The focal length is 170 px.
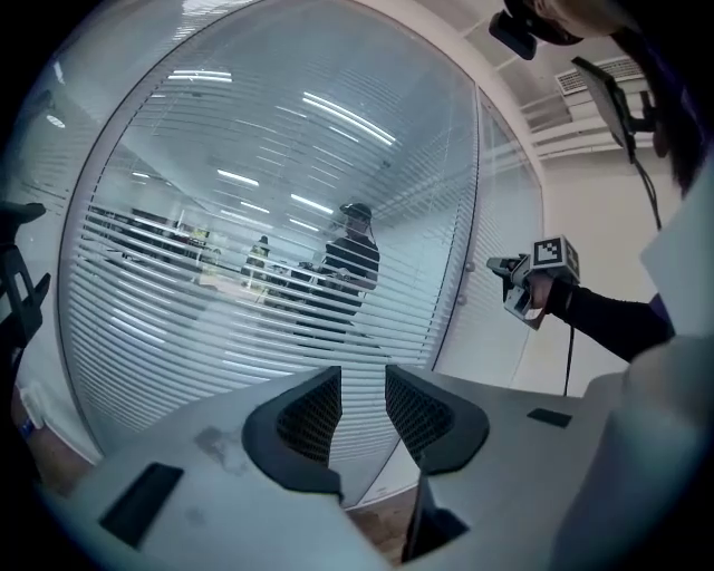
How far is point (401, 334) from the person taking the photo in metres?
0.405

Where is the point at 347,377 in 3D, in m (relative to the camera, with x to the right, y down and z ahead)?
(-0.029, 0.211, 0.354)

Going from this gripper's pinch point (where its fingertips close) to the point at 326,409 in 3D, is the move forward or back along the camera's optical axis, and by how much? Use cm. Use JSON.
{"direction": "back", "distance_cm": 3.2}

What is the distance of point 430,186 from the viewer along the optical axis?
409mm

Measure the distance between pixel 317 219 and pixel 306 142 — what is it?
0.169 meters

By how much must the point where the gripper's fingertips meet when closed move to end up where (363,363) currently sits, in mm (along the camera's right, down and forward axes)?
(-2, 127, 258)

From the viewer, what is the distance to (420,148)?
384 mm

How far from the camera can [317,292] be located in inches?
12.37

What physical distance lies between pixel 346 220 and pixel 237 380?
390 mm

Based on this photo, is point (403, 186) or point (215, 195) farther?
point (403, 186)

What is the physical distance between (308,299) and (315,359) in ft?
0.416

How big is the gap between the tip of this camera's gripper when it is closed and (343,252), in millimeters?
251

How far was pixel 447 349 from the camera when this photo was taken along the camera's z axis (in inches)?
18.54

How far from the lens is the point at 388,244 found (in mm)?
370

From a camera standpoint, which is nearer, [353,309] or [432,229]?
[353,309]

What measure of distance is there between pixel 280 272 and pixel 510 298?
1.475 ft

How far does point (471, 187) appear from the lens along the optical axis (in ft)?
1.557

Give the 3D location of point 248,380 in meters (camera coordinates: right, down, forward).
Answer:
(-0.222, 0.190, 0.271)

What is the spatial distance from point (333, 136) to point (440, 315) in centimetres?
52.5

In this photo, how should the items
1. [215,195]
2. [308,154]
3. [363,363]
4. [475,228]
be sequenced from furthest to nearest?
1. [475,228]
2. [363,363]
3. [308,154]
4. [215,195]

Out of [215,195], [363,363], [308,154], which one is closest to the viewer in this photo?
[215,195]

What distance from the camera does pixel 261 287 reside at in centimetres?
27.2

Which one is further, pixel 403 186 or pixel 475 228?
pixel 475 228

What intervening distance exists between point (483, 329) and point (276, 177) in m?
0.743

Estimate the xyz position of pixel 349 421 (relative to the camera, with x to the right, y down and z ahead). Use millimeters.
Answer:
(-28, 355, 368)

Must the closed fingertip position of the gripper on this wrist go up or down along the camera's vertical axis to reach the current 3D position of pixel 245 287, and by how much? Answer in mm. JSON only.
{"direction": "up", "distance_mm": 50}

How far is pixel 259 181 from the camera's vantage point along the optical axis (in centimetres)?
24.8
